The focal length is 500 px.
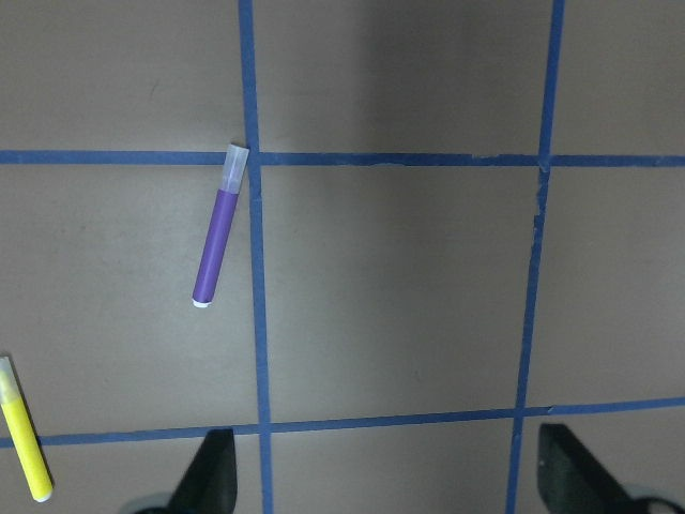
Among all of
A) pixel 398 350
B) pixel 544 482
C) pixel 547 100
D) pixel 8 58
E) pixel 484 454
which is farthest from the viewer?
pixel 484 454

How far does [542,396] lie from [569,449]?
382 millimetres

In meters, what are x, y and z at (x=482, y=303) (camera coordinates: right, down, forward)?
(0.122, 0.040, 0.443)

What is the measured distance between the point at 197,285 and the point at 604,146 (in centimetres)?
35.7

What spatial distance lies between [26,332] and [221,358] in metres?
0.16

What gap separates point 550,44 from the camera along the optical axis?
39.3 centimetres

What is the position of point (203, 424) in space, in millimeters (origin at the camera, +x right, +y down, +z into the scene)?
(-125, 147, 440)

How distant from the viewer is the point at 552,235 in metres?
0.43

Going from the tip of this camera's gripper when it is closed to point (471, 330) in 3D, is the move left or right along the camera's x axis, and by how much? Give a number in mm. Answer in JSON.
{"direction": "right", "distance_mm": 101}

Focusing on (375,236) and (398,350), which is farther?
(398,350)

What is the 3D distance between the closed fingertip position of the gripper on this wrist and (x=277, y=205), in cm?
26.8

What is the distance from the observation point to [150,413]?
431mm

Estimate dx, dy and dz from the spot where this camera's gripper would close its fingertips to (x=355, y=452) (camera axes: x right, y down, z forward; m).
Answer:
(-0.003, 0.124, 0.306)

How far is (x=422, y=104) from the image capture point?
15.44 inches

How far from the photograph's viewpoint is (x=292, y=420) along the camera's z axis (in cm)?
45.0

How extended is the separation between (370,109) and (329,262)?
0.419 feet

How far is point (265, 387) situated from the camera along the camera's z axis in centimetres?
43.8

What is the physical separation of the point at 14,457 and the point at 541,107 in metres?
0.54

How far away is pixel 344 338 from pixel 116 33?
29.4 centimetres

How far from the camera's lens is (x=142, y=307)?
16.02 inches

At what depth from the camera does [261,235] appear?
15.89 inches

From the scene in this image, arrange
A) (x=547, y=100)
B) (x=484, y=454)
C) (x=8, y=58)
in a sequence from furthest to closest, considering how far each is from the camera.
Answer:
1. (x=484, y=454)
2. (x=547, y=100)
3. (x=8, y=58)

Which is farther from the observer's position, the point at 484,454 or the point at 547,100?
the point at 484,454

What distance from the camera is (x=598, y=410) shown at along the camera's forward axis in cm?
48.8

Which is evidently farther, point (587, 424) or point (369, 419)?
point (587, 424)

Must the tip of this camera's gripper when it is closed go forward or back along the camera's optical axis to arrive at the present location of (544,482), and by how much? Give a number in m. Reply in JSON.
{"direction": "back", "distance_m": 0.020}

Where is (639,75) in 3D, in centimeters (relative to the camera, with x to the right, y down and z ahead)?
(24.2, -15.1, 40.7)
